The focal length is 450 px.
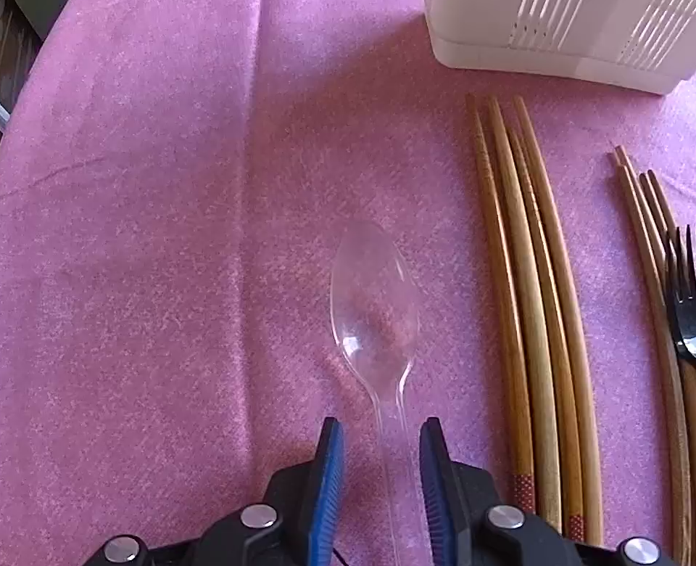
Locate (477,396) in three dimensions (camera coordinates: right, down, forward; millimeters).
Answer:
(41, 35, 133)

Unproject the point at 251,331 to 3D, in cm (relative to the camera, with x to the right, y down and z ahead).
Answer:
(-3.2, 1.5, 14.4)

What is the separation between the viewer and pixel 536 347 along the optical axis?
134 mm

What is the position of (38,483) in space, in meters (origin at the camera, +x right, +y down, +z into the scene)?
(-0.121, 0.073, 0.128)

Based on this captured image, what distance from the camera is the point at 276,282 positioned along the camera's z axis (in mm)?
148

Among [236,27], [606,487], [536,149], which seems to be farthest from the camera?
[236,27]

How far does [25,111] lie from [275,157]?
167 mm

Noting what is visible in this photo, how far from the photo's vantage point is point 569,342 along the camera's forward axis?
0.135m

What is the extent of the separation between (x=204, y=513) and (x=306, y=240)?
0.098 meters

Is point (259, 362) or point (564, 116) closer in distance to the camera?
point (259, 362)

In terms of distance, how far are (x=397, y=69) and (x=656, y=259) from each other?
13.2 cm

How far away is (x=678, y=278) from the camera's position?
0.135 metres

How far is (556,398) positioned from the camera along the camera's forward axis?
0.427 feet

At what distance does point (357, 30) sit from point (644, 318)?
0.578ft

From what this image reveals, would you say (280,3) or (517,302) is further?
(280,3)

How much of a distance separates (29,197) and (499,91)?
218mm

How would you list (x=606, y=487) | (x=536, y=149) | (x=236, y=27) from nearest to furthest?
(x=606, y=487) < (x=536, y=149) < (x=236, y=27)

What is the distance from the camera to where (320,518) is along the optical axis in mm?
76

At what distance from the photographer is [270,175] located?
16.2 cm

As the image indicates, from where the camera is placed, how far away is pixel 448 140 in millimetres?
164

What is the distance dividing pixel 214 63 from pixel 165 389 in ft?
0.479

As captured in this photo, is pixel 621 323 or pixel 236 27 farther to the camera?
pixel 236 27

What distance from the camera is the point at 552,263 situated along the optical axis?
0.146 metres
